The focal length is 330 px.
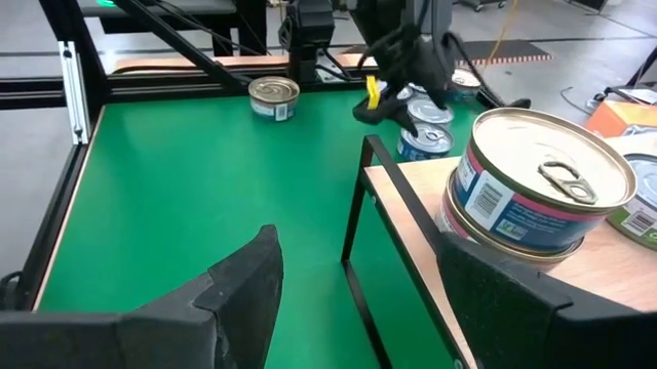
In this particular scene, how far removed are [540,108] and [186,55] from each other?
2.700 meters

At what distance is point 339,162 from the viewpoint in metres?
0.513

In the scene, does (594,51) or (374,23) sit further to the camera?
(594,51)

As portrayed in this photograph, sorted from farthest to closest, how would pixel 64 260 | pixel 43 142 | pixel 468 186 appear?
pixel 43 142, pixel 64 260, pixel 468 186

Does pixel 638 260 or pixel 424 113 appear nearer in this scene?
pixel 638 260

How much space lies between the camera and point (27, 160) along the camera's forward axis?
1.525 metres

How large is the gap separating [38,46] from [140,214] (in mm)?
2796

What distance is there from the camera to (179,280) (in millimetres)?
348

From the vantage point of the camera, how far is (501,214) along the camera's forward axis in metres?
0.175

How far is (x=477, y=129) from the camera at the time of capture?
0.626ft

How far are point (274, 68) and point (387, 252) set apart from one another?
0.482 metres

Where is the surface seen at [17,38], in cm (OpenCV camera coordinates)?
(-223.4, -104.5, 234.1)

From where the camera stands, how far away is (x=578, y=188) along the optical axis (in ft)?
0.550

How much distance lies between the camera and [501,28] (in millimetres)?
3812

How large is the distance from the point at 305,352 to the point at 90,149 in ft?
1.383

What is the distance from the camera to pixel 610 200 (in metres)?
0.162

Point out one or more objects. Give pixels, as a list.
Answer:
- shelf [431,214]

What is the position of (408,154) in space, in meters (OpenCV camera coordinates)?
(0.117, -0.050, 0.525)
